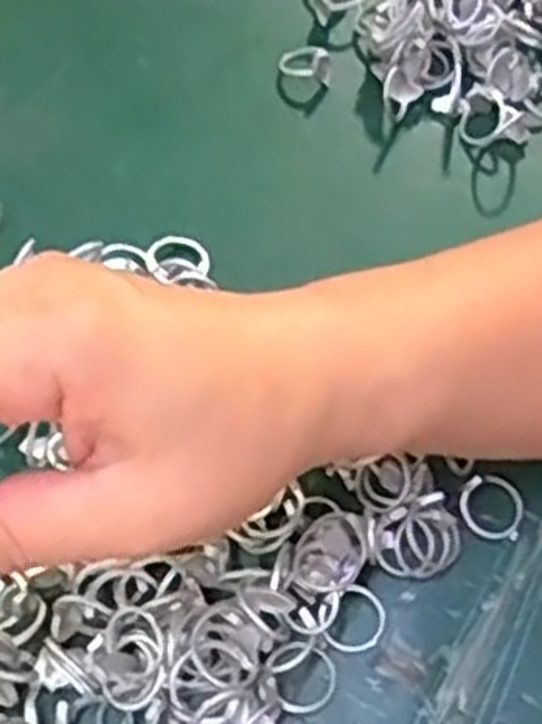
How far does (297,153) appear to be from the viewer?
38.0 cm

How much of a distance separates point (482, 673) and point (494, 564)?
33mm

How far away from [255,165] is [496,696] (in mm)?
207

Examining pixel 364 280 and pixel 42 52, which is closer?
pixel 364 280

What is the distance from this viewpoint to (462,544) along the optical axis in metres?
0.303

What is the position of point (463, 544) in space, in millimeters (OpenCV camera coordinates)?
(59, 56, 303)

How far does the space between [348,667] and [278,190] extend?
0.174m

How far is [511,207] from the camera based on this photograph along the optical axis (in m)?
0.362

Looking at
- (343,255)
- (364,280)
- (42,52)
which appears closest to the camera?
(364,280)

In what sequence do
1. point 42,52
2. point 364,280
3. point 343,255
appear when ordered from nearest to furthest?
point 364,280, point 343,255, point 42,52

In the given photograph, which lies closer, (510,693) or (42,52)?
(510,693)

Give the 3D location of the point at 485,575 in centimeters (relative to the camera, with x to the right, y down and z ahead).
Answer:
(6.5, 6.5, 30.0)

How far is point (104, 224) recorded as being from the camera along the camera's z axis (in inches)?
14.77

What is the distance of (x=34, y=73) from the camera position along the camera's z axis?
407 mm

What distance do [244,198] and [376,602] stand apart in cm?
15.8

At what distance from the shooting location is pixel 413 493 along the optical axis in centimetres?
30.4

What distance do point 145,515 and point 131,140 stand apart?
0.673 ft

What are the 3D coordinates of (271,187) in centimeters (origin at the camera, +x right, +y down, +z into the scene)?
(0.1, -6.3, 37.4)

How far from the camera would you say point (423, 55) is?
0.383m

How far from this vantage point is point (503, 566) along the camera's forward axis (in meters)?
0.301

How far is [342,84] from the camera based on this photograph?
0.394 metres

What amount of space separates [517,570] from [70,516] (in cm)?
14.5
